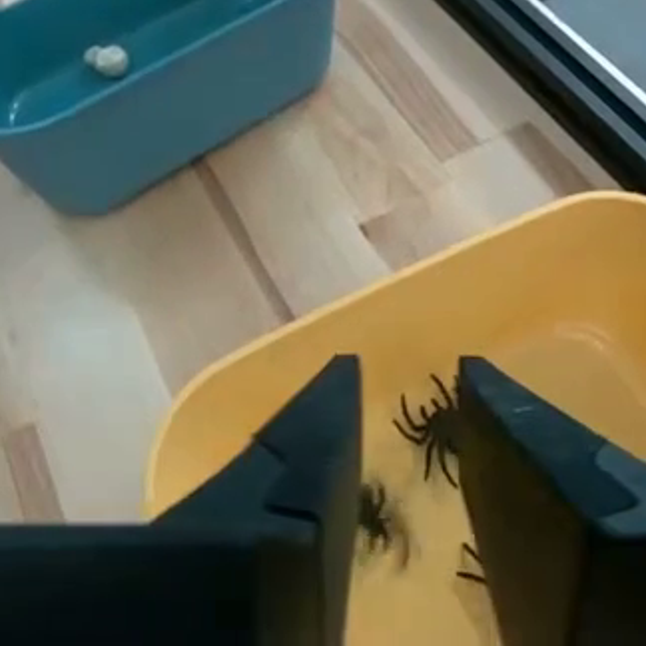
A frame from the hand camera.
Look at the blue plastic tray @ column 154, row 68: is the black spider @ column 427, row 419 to its left or its right in the photo?
Answer:
right
If the camera-carrying gripper advances 30 centimetres, do the fingertips travel past the point even with the blue plastic tray @ column 154, row 68?
Answer:
yes
In the image, is the blue plastic tray @ column 154, row 68 down or up with respect to the black spider @ column 427, row 419?
Answer:
up
